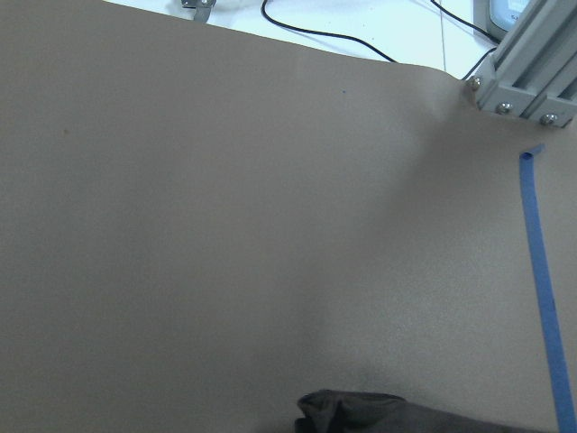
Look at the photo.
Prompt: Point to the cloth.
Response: [361, 410]

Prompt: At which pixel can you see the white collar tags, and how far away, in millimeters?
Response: white collar tags not visible

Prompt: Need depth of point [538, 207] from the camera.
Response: about 260 millimeters

